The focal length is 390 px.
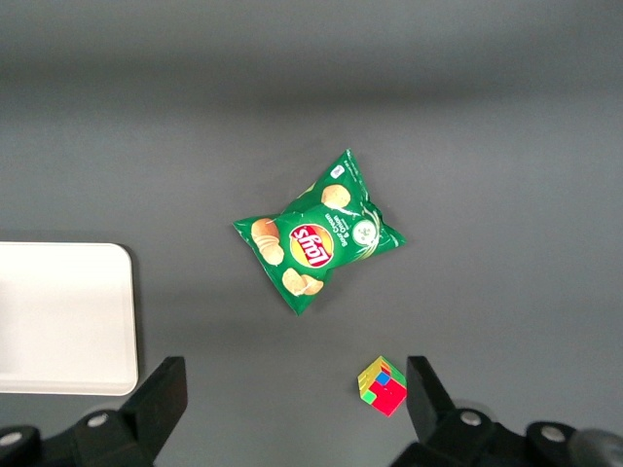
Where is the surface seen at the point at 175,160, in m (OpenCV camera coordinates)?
(-0.203, -0.101, 0.554)

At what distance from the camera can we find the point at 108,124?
0.551m

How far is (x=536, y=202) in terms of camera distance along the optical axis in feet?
1.781

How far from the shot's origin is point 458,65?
51.7cm

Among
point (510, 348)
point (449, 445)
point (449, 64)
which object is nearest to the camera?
point (449, 445)

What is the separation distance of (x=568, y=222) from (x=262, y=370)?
1.623ft

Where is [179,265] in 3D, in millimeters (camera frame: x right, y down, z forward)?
(-206, 52, 578)

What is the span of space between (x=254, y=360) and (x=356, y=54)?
18.34 inches

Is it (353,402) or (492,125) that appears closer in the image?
(492,125)

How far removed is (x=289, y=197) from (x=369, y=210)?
0.124m

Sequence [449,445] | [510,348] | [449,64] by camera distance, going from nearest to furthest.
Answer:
[449,445] → [449,64] → [510,348]

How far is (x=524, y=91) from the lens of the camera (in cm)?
52.1

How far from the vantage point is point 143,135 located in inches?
21.67

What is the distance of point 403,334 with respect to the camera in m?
0.575

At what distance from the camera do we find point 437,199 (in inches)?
21.48

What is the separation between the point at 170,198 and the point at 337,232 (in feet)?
0.832

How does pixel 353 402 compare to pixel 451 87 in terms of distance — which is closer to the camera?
pixel 451 87

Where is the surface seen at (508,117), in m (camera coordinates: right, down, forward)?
(0.259, -0.154, 0.526)

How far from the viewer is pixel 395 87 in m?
0.524

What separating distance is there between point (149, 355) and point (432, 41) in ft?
2.022

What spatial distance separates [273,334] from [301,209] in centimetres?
20.6

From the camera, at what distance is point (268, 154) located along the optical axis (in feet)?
1.800
